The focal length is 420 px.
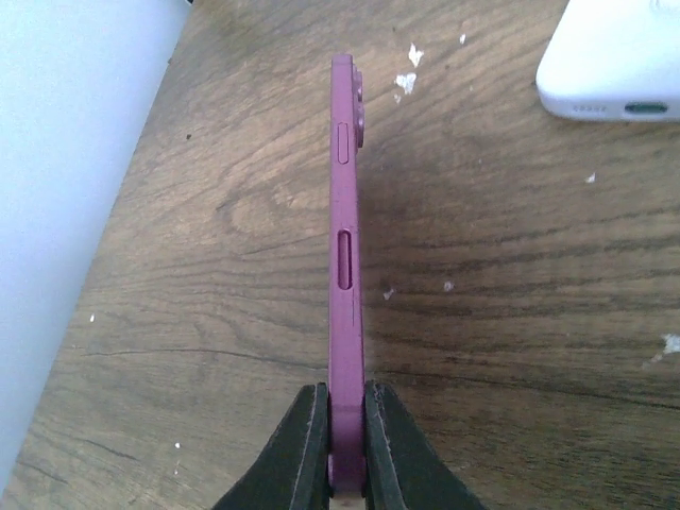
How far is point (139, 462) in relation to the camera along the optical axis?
0.238 metres

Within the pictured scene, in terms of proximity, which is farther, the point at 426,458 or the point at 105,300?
the point at 105,300

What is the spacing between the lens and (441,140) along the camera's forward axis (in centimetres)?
18.4

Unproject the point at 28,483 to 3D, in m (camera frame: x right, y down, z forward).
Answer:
(-0.243, 0.173, 0.317)

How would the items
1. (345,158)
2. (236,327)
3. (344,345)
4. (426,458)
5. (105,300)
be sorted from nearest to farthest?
1. (426,458)
2. (344,345)
3. (345,158)
4. (236,327)
5. (105,300)

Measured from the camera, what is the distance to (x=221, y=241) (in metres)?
0.269

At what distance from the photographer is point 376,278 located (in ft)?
0.588

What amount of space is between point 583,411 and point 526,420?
0.016m

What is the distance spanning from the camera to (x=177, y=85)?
44.1 cm

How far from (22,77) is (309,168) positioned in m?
0.398

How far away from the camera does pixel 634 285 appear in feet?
0.391

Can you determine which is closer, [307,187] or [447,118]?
[447,118]

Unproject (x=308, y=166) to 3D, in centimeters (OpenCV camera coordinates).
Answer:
(-2.1, -5.3, 24.0)

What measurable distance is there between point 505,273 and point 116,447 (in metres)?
0.257

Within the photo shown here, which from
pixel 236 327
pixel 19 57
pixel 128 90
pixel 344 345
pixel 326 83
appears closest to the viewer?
pixel 344 345

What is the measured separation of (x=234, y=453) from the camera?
194 mm

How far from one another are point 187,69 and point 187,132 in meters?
0.114

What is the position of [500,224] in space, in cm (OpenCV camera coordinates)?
(5.7, -1.2, 15.2)

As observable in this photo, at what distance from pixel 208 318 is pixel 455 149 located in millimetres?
167

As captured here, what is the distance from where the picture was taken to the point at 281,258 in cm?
22.4

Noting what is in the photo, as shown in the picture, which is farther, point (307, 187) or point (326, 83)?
point (326, 83)

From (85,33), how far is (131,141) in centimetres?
13.0

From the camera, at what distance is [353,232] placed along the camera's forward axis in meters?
0.102
